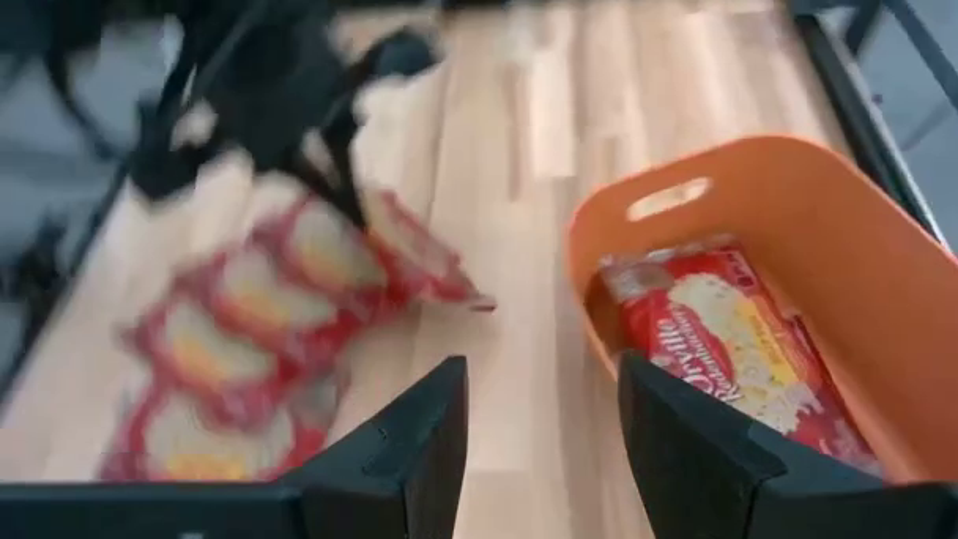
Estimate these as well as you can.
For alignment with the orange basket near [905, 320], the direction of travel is right.
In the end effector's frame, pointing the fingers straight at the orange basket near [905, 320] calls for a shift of 23 cm to the right and 7 cm down.
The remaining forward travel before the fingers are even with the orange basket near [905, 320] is 18 cm.
